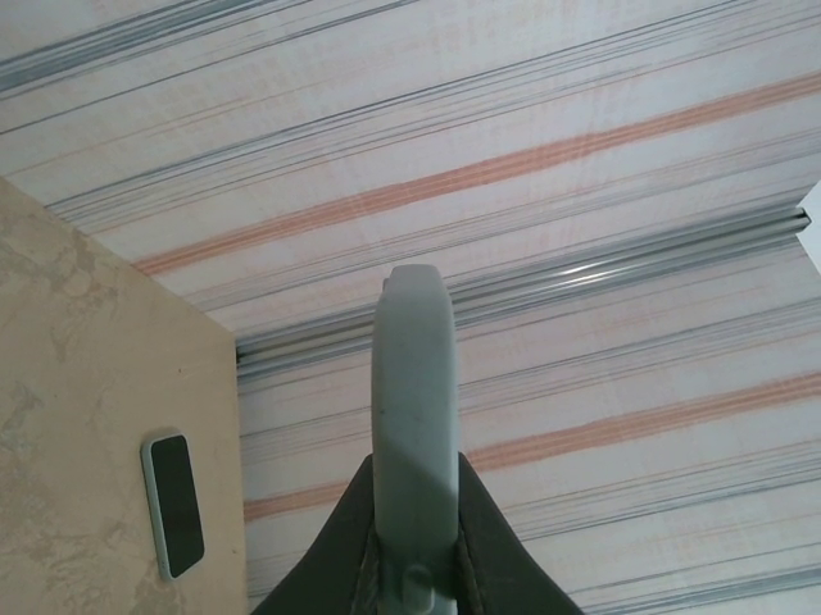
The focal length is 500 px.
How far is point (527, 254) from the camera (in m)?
0.768
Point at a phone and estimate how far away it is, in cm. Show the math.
Pixel: (167, 460)
Opposite edges: (162, 436), (184, 571)
Span in pixels = √((184 − 162)² + (571 − 436)²) = 137 px
Physical span ≈ 14.9 cm
Depth = focal length × physical span ÷ span in pixels = 500 × 14.9 ÷ 137 = 54.4 cm
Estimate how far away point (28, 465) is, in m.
0.405
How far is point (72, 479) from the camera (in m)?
0.442
